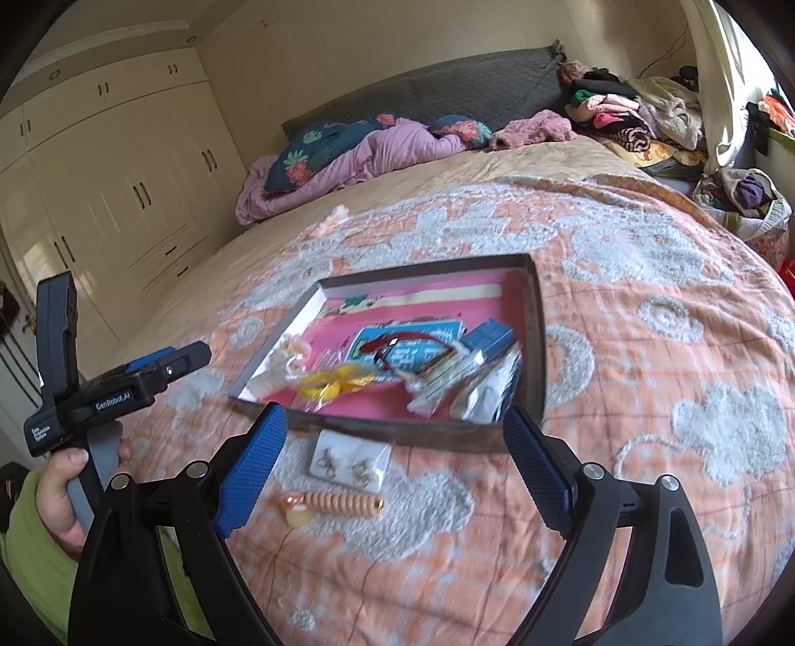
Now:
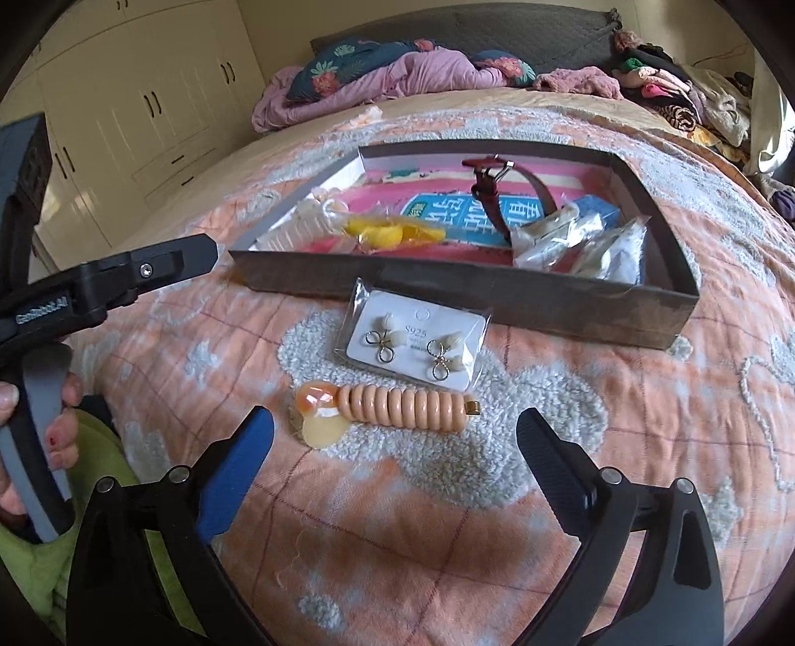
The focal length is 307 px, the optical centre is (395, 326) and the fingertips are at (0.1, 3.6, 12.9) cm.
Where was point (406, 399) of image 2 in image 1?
[341, 500]
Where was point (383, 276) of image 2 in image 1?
[327, 421]
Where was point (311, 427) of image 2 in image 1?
[292, 516]
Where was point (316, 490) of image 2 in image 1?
[296, 551]
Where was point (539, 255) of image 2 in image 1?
[425, 400]
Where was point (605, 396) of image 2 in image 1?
[475, 492]
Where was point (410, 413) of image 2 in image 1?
[344, 507]
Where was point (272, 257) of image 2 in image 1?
[256, 404]
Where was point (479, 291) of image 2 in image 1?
[383, 431]
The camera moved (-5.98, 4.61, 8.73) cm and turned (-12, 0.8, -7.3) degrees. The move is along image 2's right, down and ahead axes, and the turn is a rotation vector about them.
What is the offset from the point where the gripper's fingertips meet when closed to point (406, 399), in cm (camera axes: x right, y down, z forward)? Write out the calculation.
Same point in image 1: (341, 500)
Lens distortion: too large to triangulate
Depth ≈ 13.1 cm
Right of the camera = (x − centre x) × depth / focal length = (406 − 395) × 13.1 / 307 = 0.5 cm
Down from the camera = (y − centre y) × depth / focal length = (399 − 326) × 13.1 / 307 = 3.1 cm
Offset = (right, down, depth) − fingertips = (0.5, 3.1, 13.1) − (0.1, 3.6, 12.9) = (0.4, -0.5, 0.2) cm
Is that point where the fingertips would close? yes
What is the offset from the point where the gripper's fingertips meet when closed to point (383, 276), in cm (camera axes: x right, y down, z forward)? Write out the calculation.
Same point in image 1: (327, 421)
Lens distortion: too large to triangulate
Depth ≈ 15.9 cm
Right of the camera = (x − centre x) × depth / focal length = (383 − 395) × 15.9 / 307 = -0.6 cm
Down from the camera = (y − centre y) × depth / focal length = (276 − 326) × 15.9 / 307 = -2.6 cm
Offset = (right, down, depth) − fingertips = (-0.6, -2.6, 15.9) − (0.1, 3.6, 12.9) = (-0.7, -6.2, 3.0) cm
Is that point where the fingertips would close? no
